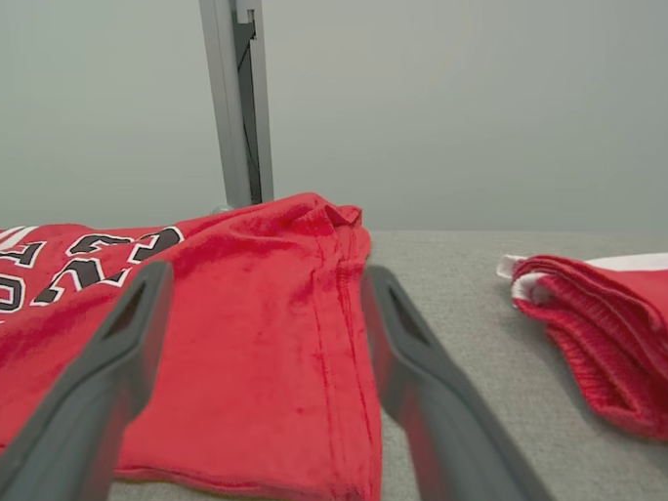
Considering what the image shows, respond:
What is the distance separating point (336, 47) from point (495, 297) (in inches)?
15.99

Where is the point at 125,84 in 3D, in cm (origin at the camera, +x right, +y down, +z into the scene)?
(-27.5, -22.1, 60.5)

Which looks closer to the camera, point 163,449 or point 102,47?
point 163,449

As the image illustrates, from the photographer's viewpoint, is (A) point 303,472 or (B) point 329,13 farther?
(B) point 329,13

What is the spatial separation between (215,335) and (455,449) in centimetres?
20.2

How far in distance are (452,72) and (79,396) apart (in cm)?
61.3

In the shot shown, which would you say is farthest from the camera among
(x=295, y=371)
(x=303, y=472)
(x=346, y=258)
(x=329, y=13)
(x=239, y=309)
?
(x=329, y=13)

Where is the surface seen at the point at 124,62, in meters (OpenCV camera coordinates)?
(-0.270, -0.245, 0.592)

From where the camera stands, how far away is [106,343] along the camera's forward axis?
7.8cm

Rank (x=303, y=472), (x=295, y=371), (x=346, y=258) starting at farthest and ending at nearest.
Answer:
(x=346, y=258), (x=295, y=371), (x=303, y=472)

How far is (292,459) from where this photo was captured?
0.612ft

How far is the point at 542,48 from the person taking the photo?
1.928 ft

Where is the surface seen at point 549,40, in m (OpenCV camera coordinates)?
(0.246, -0.243, 0.584)

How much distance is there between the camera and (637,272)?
296mm

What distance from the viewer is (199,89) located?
0.612 meters

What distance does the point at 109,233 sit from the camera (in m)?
0.335

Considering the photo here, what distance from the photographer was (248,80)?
0.632 meters

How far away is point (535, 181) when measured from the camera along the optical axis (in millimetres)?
668

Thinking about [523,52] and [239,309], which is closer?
[239,309]

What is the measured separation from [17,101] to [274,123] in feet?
1.178

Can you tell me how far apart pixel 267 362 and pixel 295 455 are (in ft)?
0.197

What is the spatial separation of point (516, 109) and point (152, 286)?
61.7 cm

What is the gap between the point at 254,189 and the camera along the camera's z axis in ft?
2.348
